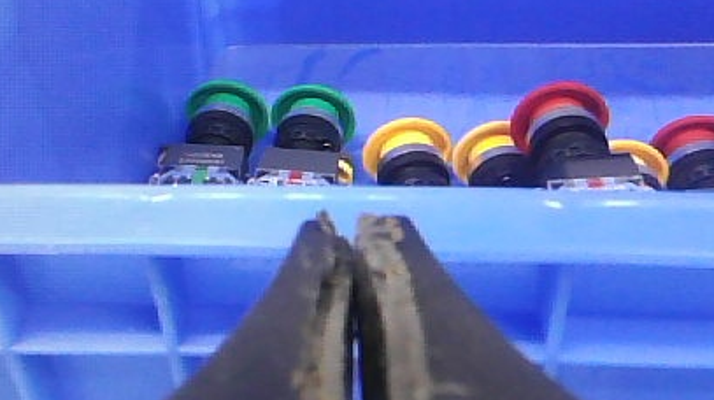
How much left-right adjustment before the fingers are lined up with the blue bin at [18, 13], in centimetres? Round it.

left 9

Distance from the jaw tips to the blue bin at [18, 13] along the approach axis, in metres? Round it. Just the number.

0.14

